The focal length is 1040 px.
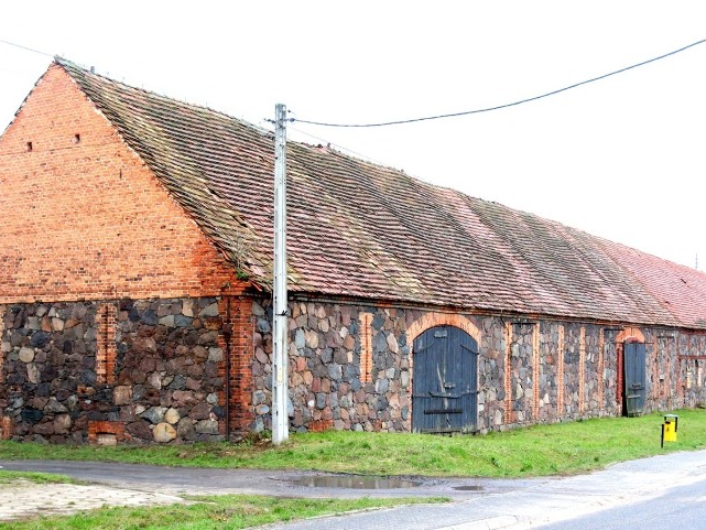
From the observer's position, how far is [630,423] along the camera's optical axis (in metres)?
31.8

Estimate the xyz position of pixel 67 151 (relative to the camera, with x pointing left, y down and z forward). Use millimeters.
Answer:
(5889, -2342, 21493)

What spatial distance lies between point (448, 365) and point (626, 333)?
13.5 metres

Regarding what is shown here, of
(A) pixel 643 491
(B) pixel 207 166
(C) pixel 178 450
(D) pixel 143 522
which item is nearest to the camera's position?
(D) pixel 143 522

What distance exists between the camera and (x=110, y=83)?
23.2 m

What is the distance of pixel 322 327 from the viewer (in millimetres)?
21027

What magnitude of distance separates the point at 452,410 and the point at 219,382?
740 cm

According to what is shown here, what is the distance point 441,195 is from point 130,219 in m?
16.0

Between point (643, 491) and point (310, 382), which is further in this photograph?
point (310, 382)

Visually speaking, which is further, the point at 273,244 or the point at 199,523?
the point at 273,244

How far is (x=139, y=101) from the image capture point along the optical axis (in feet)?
76.9

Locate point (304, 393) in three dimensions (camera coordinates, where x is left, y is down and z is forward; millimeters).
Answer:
(951, 2531, 20375)

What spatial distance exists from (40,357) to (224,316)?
15.3 ft

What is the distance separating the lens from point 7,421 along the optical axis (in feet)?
71.4

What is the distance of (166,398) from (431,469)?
548 centimetres

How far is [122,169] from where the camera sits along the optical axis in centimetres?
2065

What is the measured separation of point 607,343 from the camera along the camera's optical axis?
114 ft

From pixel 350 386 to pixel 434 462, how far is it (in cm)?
420

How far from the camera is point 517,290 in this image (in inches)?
1166

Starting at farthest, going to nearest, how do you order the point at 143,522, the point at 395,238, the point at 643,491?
the point at 395,238 > the point at 643,491 > the point at 143,522

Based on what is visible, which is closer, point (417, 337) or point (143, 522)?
point (143, 522)

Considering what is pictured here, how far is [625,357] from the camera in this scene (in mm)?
35775

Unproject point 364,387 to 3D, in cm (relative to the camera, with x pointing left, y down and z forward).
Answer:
(-23, 259, 2198)
